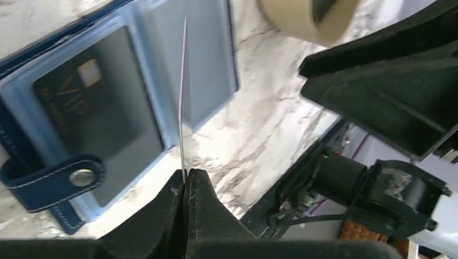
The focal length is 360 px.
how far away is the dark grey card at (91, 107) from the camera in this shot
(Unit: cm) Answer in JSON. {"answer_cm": 16.4}
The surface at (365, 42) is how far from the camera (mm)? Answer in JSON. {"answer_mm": 225}
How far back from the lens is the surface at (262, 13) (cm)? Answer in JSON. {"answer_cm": 27.2}
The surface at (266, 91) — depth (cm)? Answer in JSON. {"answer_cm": 32.4}
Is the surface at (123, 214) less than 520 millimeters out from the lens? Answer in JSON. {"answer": true}
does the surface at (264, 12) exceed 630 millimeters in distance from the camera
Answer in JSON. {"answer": false}
